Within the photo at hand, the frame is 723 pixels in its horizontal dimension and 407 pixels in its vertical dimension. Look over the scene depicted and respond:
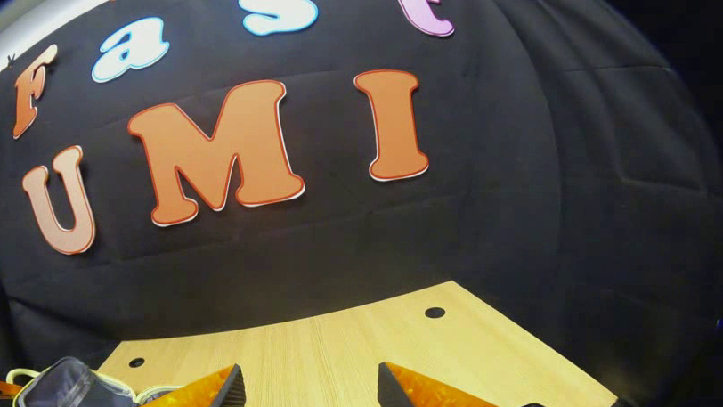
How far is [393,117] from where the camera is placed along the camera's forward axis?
0.66 metres

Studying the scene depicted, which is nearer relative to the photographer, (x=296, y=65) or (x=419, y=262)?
(x=296, y=65)

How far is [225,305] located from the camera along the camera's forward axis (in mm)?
616

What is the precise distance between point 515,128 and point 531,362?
2.303ft

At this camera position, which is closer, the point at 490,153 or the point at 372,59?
the point at 372,59

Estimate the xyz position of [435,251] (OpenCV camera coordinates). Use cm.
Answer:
(21.1, 14.4, 77.3)

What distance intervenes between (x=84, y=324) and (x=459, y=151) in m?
1.22

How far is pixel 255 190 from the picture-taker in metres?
0.58

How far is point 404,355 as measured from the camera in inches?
20.63

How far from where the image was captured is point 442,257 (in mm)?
787

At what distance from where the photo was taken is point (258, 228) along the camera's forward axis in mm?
602

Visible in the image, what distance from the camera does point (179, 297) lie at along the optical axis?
57.2cm

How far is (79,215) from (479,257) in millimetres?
1123

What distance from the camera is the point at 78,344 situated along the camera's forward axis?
0.44 m

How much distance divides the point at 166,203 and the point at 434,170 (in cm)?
64.2

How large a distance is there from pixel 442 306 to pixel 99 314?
3.186ft

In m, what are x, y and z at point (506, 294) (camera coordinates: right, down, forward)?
(0.500, 0.312, 0.830)

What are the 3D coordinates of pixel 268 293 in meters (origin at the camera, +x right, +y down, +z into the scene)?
(-0.225, 0.250, 0.646)

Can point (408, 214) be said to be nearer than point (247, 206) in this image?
No

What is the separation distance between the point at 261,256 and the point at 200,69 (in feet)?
1.69

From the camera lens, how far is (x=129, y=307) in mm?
524
